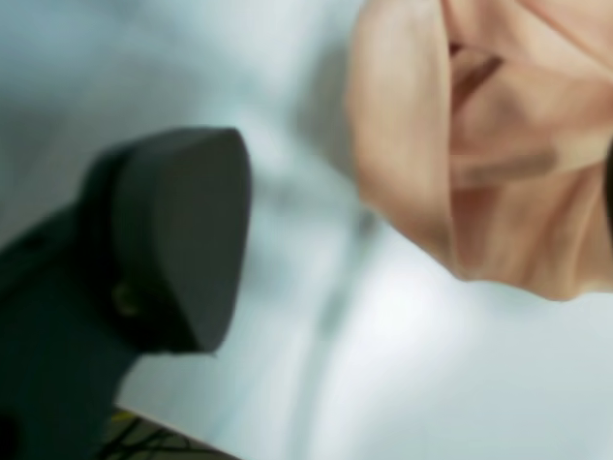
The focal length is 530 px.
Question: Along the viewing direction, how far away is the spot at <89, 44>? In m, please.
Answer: 0.212

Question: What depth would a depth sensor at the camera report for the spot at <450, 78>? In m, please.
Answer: 0.169

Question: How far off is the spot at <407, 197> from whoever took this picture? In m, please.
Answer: 0.172

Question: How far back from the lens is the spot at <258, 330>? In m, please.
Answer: 0.220

